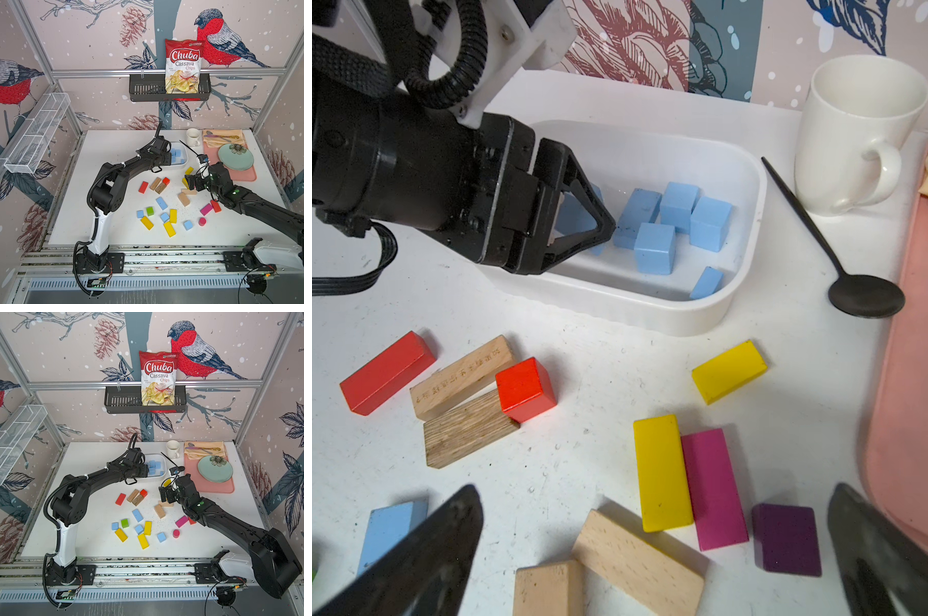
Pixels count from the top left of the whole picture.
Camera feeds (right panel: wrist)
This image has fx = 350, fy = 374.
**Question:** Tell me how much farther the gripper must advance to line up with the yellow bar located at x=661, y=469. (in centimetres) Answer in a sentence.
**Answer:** Moving straight along its axis, the tool tip reaches the level of the yellow bar located at x=661, y=469 after 8.2 cm.

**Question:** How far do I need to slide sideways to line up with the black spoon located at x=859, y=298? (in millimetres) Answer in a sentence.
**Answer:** The lateral offset of the black spoon located at x=859, y=298 from the gripper fingertips is 153 mm right.

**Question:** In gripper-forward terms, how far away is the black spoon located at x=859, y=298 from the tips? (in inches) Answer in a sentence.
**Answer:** The axial distance from the jaws to the black spoon located at x=859, y=298 is 6.9 in.

